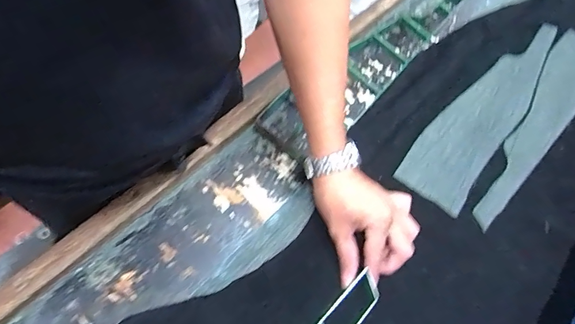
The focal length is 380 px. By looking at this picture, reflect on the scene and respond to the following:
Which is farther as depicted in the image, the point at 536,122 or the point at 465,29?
the point at 465,29

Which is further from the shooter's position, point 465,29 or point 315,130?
point 465,29

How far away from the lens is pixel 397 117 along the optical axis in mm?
557

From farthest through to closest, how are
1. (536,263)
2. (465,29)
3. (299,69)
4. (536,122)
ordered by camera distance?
(465,29), (536,122), (536,263), (299,69)

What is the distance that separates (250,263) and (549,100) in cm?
54.1

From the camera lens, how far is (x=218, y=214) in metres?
0.48

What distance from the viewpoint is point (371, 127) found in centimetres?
54.4

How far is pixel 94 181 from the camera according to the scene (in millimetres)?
391

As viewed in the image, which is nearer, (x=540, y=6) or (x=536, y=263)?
(x=536, y=263)

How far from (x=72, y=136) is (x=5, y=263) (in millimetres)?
1271

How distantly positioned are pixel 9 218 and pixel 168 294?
1.24 m

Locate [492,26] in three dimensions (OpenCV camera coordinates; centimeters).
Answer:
(38.5, -25.4, 67.9)

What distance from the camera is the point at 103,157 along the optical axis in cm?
34.2

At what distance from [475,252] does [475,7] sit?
1.647 ft

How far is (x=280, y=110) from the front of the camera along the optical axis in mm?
555

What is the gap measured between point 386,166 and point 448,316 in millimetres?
196

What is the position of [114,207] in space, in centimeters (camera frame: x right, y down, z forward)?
(-19.0, 4.9, 44.1)

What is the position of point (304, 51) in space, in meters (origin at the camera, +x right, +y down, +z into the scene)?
(0.018, -0.112, 0.379)

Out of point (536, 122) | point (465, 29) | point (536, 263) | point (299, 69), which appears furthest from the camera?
point (465, 29)

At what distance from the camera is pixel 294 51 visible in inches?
15.33

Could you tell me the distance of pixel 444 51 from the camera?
0.64 m

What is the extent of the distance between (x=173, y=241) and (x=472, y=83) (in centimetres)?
51.7

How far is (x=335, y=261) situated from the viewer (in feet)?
1.44
